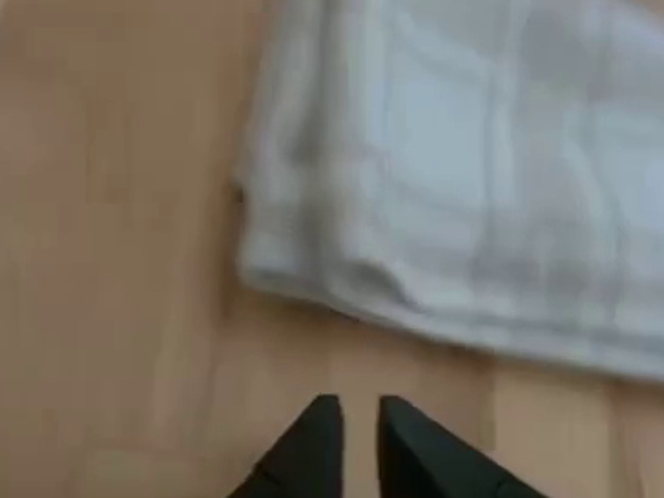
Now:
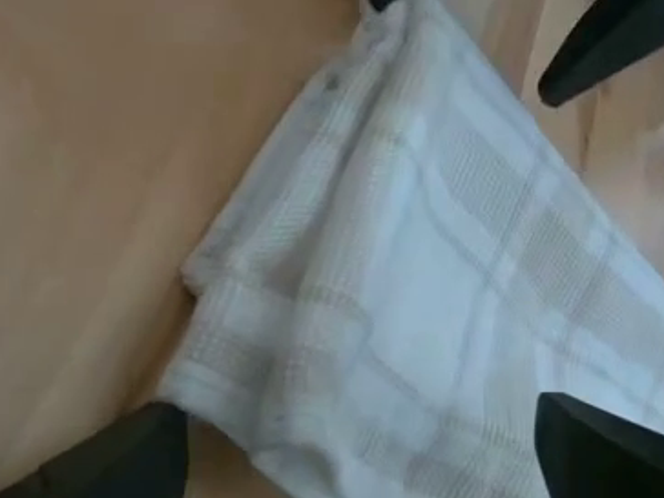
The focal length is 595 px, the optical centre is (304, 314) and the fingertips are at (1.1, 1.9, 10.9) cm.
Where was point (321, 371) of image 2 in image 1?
[353, 204]
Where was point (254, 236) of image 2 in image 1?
[272, 127]
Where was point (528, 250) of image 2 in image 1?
[524, 54]
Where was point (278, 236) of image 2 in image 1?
[289, 118]
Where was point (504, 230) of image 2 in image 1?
[494, 46]
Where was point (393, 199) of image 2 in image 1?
[370, 56]
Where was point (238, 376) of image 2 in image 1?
[293, 231]
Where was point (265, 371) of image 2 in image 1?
[312, 220]
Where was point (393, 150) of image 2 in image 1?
[358, 18]
